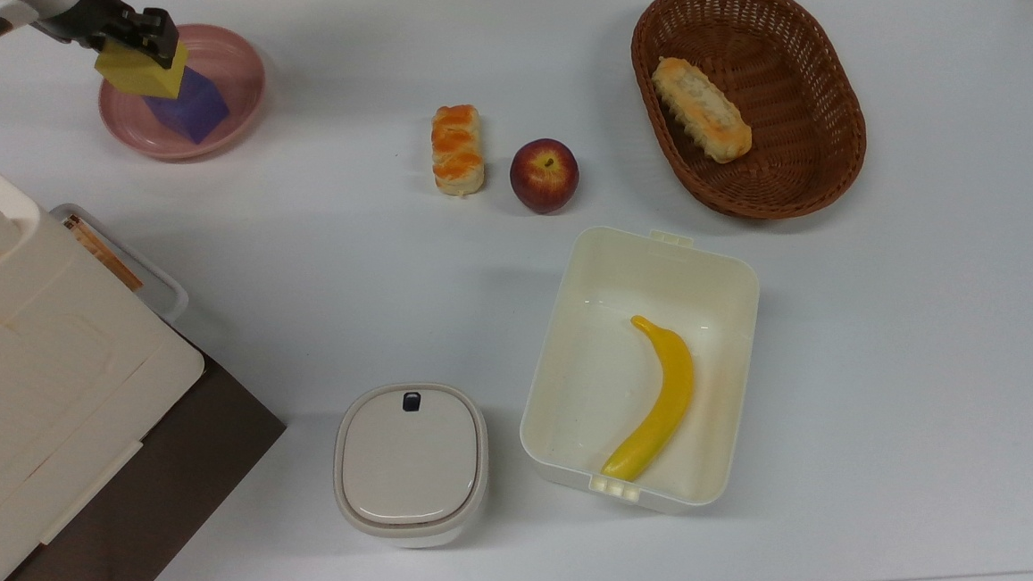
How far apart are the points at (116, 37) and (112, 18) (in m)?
0.04
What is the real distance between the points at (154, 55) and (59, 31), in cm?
10.8
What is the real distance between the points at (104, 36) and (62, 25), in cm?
5.8
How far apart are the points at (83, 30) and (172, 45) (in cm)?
9.9
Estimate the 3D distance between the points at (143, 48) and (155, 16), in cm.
5.4
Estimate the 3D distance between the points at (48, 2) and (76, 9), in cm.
3.5
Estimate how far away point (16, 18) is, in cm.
65.8
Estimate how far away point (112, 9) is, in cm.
73.0
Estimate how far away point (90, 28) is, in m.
0.72
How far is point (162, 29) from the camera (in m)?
0.77
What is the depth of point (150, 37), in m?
0.77
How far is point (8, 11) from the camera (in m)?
0.65
